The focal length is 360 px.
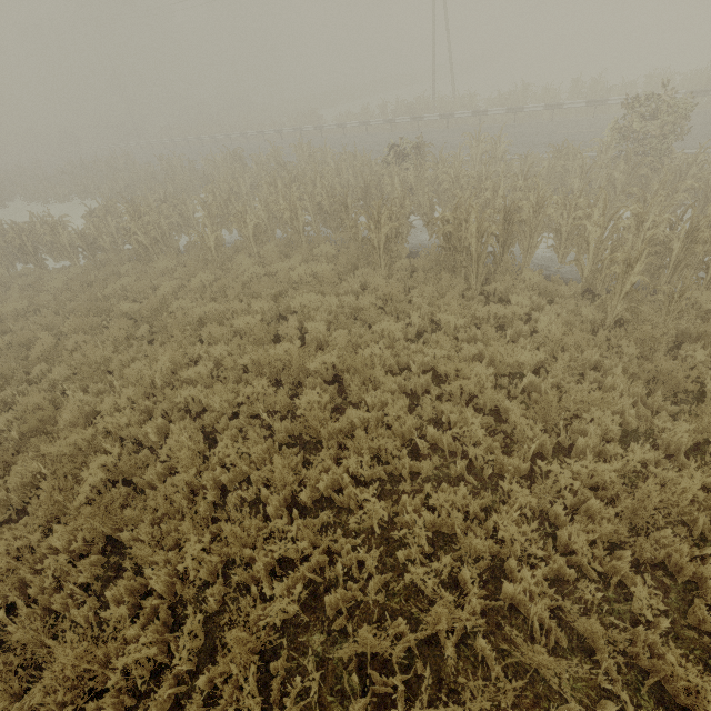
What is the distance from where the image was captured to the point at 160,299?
31.2ft

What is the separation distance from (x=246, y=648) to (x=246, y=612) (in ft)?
1.80

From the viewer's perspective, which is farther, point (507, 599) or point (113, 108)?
point (113, 108)

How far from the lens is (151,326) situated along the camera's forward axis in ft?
30.5

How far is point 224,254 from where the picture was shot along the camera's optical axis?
11352mm

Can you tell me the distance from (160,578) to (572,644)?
14.8 ft

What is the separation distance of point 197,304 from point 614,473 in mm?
9309

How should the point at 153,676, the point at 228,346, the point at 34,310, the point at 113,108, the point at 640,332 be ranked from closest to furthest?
the point at 153,676 → the point at 640,332 → the point at 228,346 → the point at 34,310 → the point at 113,108

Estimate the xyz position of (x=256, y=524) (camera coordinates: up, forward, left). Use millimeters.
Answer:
(-2236, 4691, 1312)

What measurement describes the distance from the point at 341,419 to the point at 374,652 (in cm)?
292

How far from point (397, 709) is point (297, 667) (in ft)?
3.47

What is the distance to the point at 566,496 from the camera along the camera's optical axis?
423 cm

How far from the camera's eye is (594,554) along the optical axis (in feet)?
12.0

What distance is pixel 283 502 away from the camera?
498 centimetres

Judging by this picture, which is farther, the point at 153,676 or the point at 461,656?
the point at 153,676

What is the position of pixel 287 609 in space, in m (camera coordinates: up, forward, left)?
(-2.72, 3.81, 0.73)

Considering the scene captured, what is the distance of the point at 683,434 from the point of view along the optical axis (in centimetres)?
457

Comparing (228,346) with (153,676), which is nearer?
(153,676)

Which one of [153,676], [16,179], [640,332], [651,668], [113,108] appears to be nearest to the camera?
[651,668]
